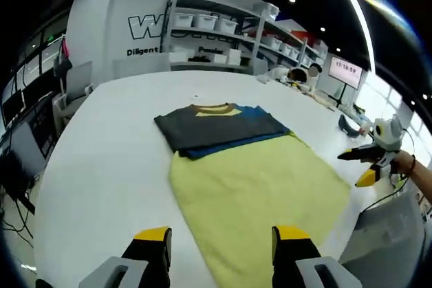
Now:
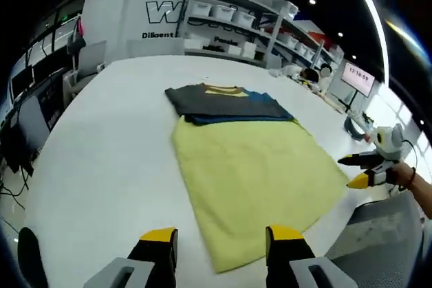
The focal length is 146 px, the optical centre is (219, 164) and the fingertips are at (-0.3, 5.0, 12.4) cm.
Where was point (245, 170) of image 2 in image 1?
[248, 204]
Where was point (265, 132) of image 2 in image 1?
[263, 154]
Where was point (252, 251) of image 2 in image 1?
[262, 285]
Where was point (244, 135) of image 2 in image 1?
[242, 161]
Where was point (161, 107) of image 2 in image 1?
[152, 139]
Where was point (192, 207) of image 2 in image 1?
[202, 255]
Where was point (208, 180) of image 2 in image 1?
[213, 223]
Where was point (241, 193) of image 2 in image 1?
[246, 230]
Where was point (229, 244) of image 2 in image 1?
[239, 282]
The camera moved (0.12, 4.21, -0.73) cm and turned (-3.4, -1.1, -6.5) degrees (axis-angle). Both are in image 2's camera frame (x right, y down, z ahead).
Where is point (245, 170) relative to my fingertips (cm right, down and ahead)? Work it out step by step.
In image 1: (248, 204)
Lens distortion: too large to triangulate
Depth ~ 21.1 cm
Right of the camera = (x - centre x) * depth / focal length = (245 - 219) * 21.1 / 146 = 3.8 cm
Down from the camera = (y - centre y) * depth / focal length = (170 - 164) * 21.1 / 146 = 0.9 cm
Offset = (right, down, depth) - fingertips = (3.8, 0.9, 21.1) - (-0.3, 5.0, 12.4) = (4.1, -4.1, 8.7) cm
Between the fingers? no
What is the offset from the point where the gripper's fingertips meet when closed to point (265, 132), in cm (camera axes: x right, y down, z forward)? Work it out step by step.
In image 1: (263, 154)
Lens distortion: too large to triangulate
Depth ~ 29.5 cm
Right of the camera ~ 9.9 cm
Down from the camera ~ -6.7 cm
Offset = (right, down, depth) - fingertips = (9.9, -6.7, 29.5) - (-0.3, 5.0, 12.4) = (10.2, -11.7, 17.1) cm
Between the fingers? no
